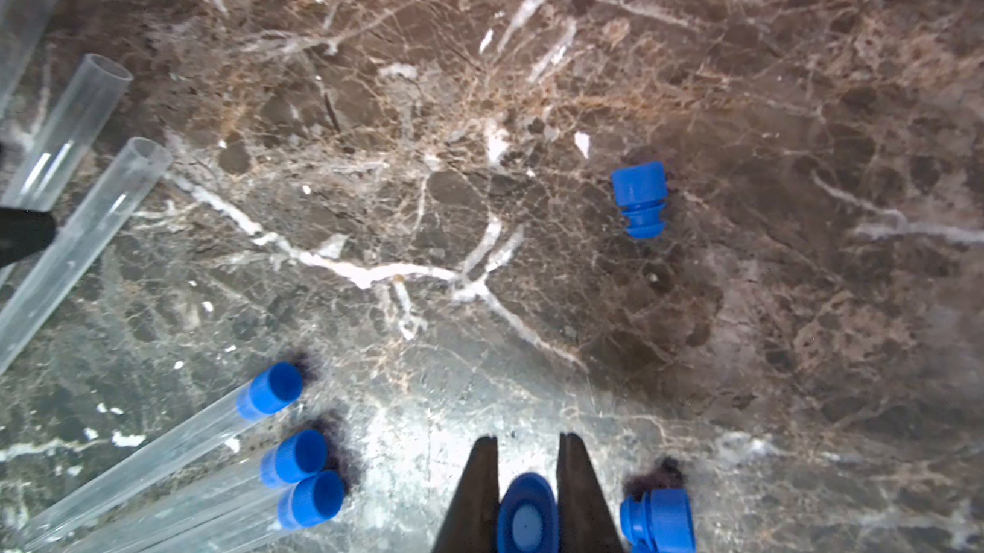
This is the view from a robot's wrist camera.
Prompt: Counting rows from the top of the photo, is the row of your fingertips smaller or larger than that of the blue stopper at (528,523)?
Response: smaller

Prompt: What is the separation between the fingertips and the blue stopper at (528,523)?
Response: 20mm

